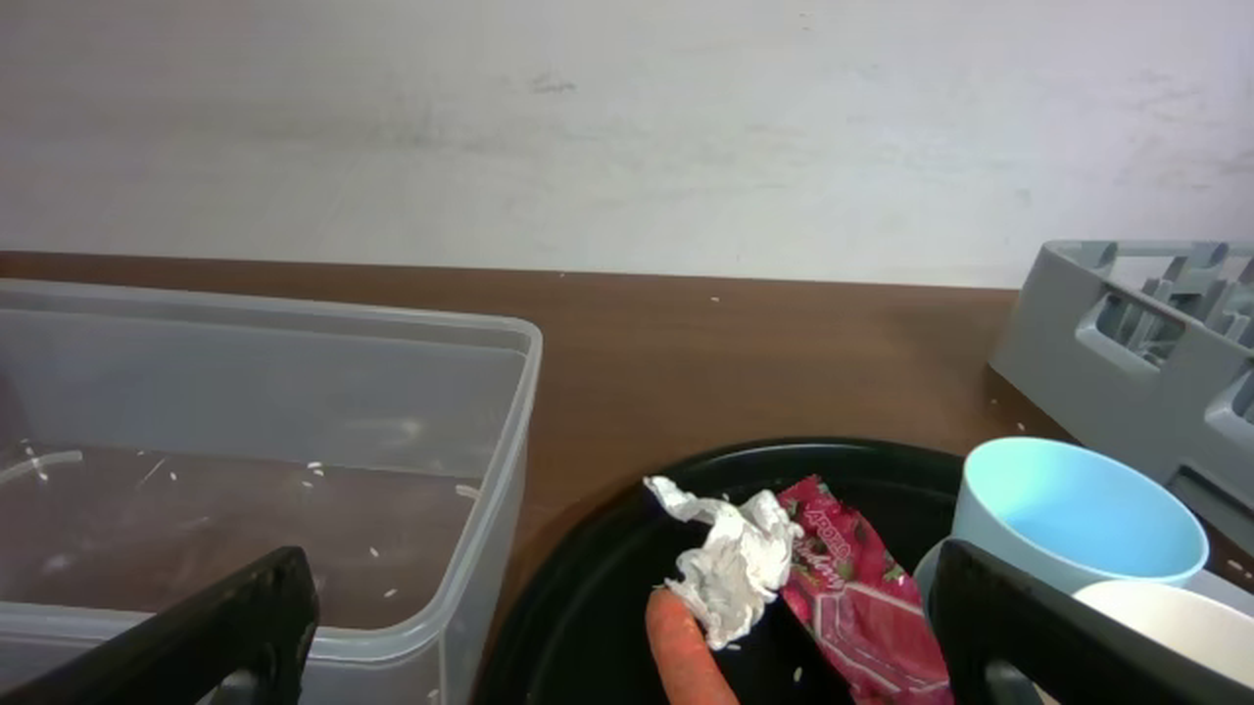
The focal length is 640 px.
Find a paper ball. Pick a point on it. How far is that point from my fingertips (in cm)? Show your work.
Where the fingertips would meet: at (620, 578), depth ~ 9.5 cm
Paper ball: at (729, 568), depth ~ 28.6 cm
Ahead = object depth - fingertip depth = 28.6 - 9.5 = 19.1 cm
Right of the fingertips ~ 4.7 cm
Down from the fingertips ~ 6.3 cm
Straight-line distance = sqrt(ahead**2 + right**2 + down**2) = sqrt(19.1**2 + 4.7**2 + 6.3**2) = 20.7 cm
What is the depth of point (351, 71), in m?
0.532
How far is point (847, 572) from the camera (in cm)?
28.0
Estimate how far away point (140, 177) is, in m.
0.568
